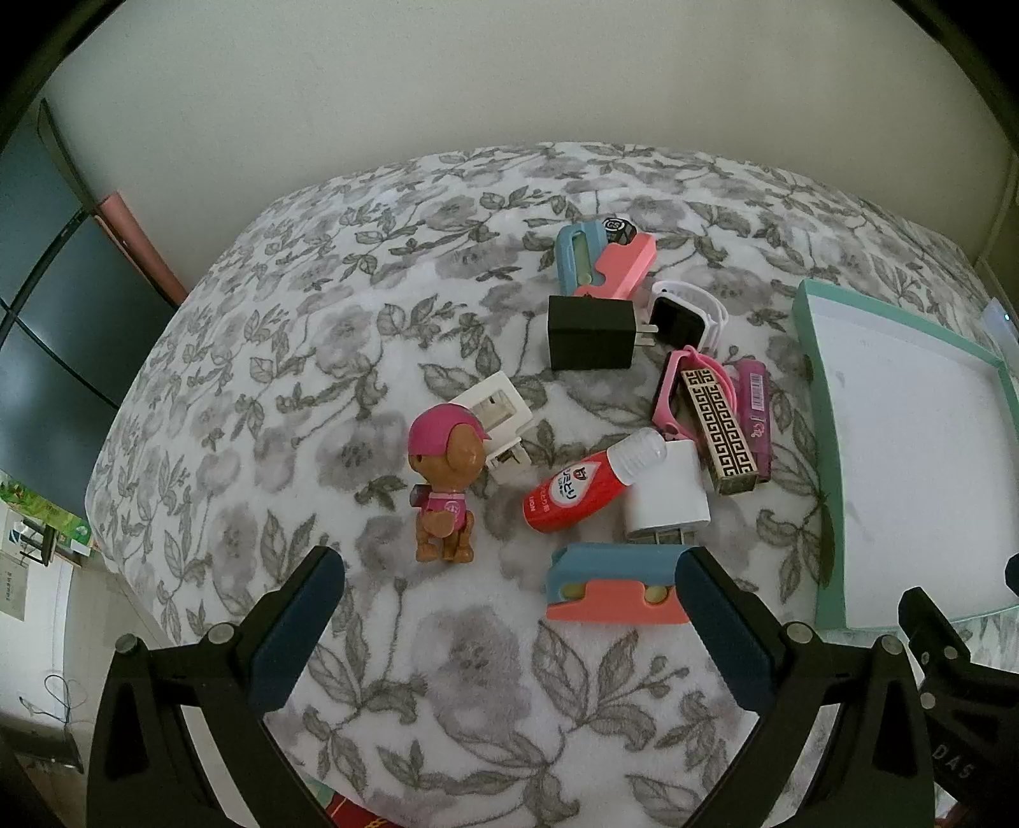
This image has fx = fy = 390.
The red bottle narrower than 1.9 in? Yes or no?
yes
Find the red bottle in the image. Is the pink cap located at (430, 432) to the right or left of it?
left
